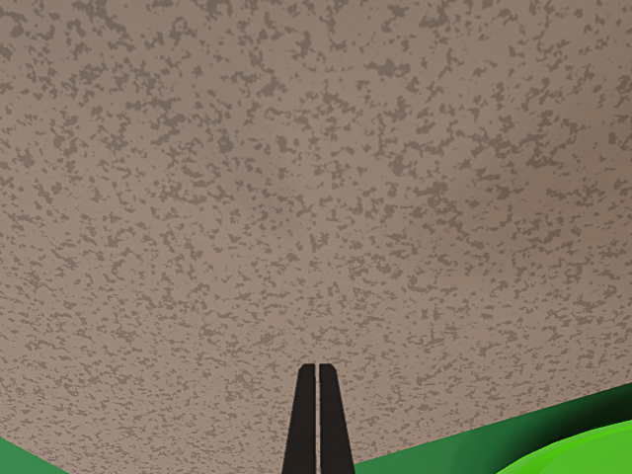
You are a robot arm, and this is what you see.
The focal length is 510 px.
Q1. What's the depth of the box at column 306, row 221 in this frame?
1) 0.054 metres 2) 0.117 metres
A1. 2

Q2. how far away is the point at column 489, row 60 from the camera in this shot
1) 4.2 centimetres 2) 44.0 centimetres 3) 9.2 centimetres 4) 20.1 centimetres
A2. 3

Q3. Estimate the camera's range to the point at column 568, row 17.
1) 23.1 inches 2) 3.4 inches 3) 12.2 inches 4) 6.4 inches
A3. 2

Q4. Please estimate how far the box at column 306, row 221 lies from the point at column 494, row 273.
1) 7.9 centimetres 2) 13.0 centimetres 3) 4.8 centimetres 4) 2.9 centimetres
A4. 3

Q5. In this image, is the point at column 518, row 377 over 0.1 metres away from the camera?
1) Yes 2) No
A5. 1

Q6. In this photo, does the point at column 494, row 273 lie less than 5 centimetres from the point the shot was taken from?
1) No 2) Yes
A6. 1

